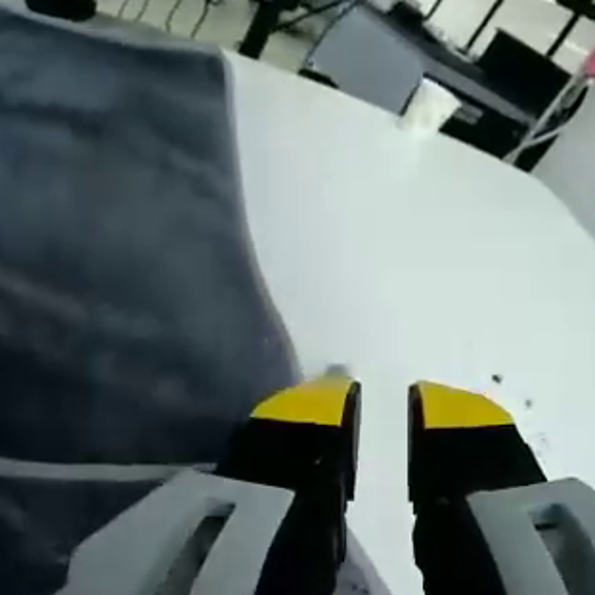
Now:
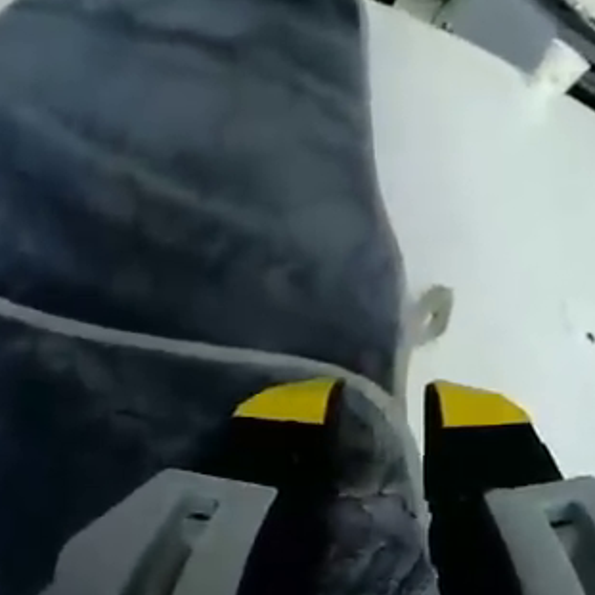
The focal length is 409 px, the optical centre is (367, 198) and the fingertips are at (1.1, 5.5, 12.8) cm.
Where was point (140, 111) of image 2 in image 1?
[9, 205]
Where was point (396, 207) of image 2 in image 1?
[277, 286]
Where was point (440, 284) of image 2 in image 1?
[335, 362]
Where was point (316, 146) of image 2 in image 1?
[189, 230]
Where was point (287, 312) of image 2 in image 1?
[184, 417]
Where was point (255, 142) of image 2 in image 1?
[126, 233]
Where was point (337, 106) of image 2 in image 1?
[207, 182]
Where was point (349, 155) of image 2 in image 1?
[223, 237]
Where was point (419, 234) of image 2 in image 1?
[306, 312]
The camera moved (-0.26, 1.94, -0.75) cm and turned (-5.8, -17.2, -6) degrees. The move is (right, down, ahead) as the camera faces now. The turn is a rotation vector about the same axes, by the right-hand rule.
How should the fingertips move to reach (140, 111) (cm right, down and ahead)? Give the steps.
In image 1: (9, 205)
Lens distortion: too large to triangulate
Depth by eye ≈ 21.1 cm
Right of the camera ≈ -13.4 cm
Down from the camera ≈ -5.1 cm
Offset = (right, down, depth) - fingertips = (-13.4, -5.1, 21.1) - (1.1, 5.5, 12.8) = (-14.5, -10.6, 8.3) cm
Between the fingers? no
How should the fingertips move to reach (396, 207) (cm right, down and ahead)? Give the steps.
In image 1: (277, 286)
Lens distortion: small
Corrected for the turn = (277, 286) rotated by (5.8, 17.2, 6) degrees = (395, 239)
Disparity in y = 239 - 207 = 32 px
Pixels from centre = 239 - 198 = 41 px
Depth = (focal length · move down - pixels from centre · move ahead) / disparity = (409 · 1.94 - 41 · (-0.75)) / 32 = (793.46 - (-30.75)) / 32 = 824.21 / 32 = 25.8 cm
Right of the camera = (x - centre x) · depth / focal length = (396 - 367) · 25.8 / 409 = 1.8 cm
Down from the camera = (y - centre y) · depth / focal length = (207 - 198) · 25.8 / 409 = 0.6 cm
Offset = (right, down, depth) - fingertips = (1.8, 0.6, 25.8) - (1.1, 5.5, 12.8) = (0.7, -4.9, 13.0) cm
Between the fingers? no
